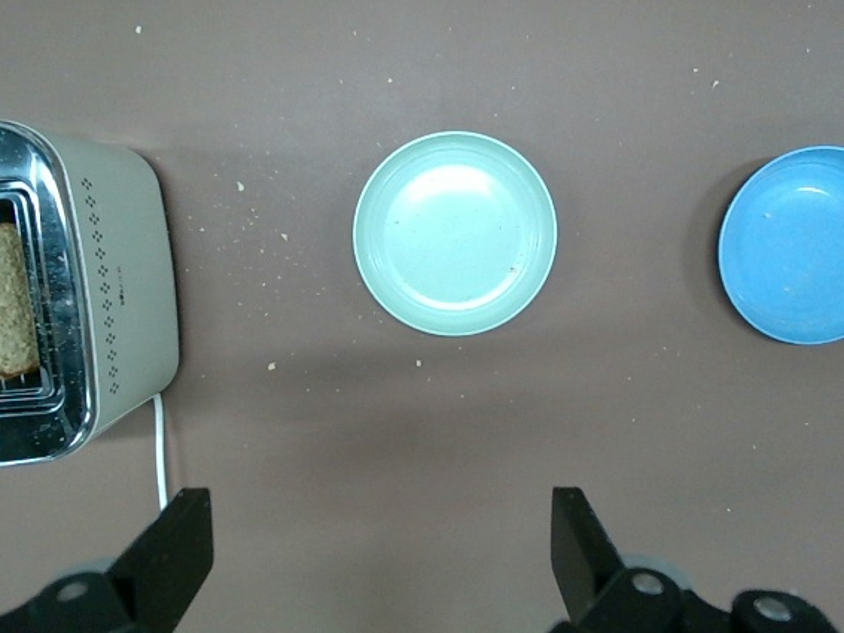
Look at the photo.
**Pulling the toaster toward the side edge of the photo it's closest to: left or right?**
left

**To slide the toaster away from the centre of the photo, which side of it should I push, left or right?**
right

